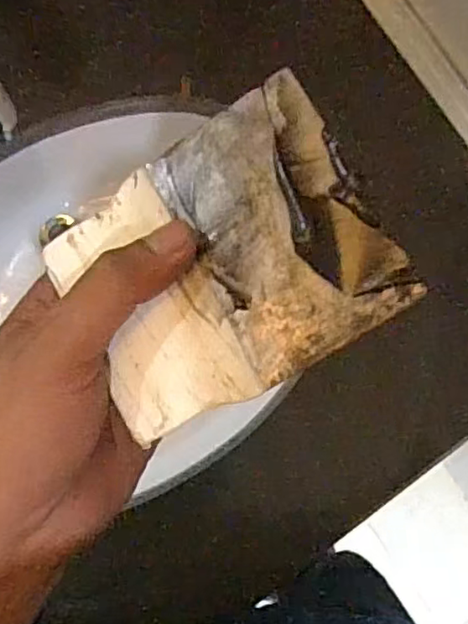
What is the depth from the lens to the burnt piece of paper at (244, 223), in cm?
20.4
